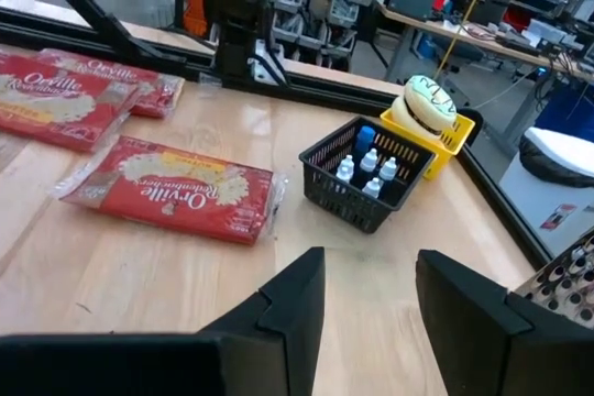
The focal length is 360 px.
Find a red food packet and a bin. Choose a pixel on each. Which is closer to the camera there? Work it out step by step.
Red food packet: pixel (48, 103), depth ≈ 36.1 cm
Bin: pixel (561, 172), depth ≈ 145.1 cm
Comparison: 36.1 < 145.1
Closer: red food packet
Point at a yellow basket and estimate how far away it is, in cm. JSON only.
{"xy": [447, 146], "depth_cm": 48.4}
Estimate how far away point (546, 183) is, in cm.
151.3
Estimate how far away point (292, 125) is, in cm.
50.5
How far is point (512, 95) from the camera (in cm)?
381.8
